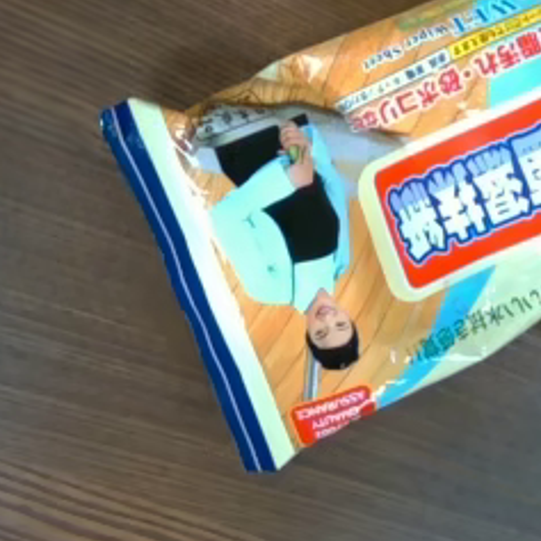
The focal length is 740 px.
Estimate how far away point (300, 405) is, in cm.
25.3
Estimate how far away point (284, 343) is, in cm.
24.4
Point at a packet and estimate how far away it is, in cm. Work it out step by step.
Location: (512, 154)
Opposite edges: (420, 7), (540, 316)
Size in pixels = sqrt((540 - 420)^2 + (316 - 7)^2) = 331 px
Real size: about 11.1 cm
Distance from the camera = focal length * real size / size in pixels = 740 * 11.1 / 331 = 24.8 cm
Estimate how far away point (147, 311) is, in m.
0.274
